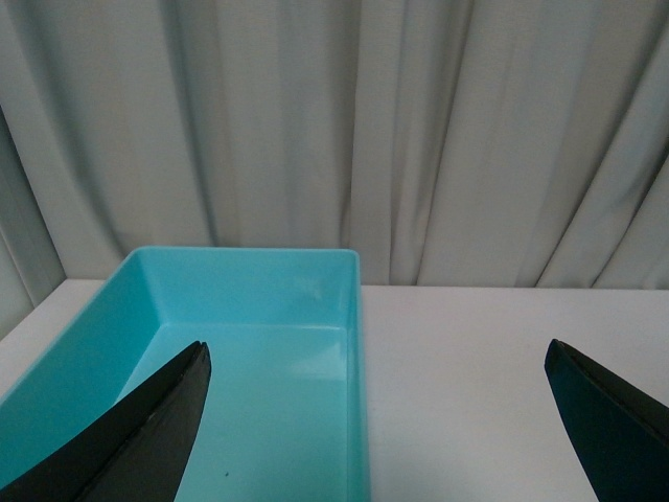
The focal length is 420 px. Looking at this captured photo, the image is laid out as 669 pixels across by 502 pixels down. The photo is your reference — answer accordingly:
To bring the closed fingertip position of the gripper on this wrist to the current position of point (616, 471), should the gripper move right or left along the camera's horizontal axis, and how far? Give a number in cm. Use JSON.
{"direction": "right", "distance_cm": 4.5}

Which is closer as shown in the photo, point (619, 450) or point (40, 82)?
point (619, 450)

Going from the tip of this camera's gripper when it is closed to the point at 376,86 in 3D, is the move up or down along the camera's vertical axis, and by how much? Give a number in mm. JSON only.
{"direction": "up", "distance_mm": 183}

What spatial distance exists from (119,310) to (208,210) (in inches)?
5.85

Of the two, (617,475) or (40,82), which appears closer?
(617,475)

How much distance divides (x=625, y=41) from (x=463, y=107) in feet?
0.535

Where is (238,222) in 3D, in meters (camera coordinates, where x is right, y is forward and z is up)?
(-0.112, 0.492, 0.041)

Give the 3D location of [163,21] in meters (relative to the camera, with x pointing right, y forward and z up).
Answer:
(-0.153, 0.371, 0.211)

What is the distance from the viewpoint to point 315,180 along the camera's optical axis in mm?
469

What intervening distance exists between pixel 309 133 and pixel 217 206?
144 millimetres

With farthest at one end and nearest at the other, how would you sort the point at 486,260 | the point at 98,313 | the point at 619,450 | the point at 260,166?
the point at 486,260
the point at 260,166
the point at 98,313
the point at 619,450

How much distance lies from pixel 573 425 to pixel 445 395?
0.338 metres

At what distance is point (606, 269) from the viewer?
1.784ft

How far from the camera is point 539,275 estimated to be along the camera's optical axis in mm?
557

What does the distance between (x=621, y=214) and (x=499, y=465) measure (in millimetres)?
337

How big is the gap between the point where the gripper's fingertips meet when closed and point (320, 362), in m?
0.347

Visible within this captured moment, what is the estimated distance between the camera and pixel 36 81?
40.4 centimetres

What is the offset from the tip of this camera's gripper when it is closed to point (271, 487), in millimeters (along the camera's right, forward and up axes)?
(-58, 222, -159)

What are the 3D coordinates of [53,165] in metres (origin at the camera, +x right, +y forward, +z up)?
(-0.312, 0.459, 0.101)

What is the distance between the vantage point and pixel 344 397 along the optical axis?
1.307ft

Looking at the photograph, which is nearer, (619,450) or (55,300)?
(619,450)

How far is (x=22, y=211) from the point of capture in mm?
485

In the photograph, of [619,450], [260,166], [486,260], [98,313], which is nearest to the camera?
[619,450]

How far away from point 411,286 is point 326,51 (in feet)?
1.016

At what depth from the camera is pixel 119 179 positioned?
1.583 feet

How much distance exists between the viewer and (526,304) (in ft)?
1.746

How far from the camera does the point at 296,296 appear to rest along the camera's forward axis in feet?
1.525
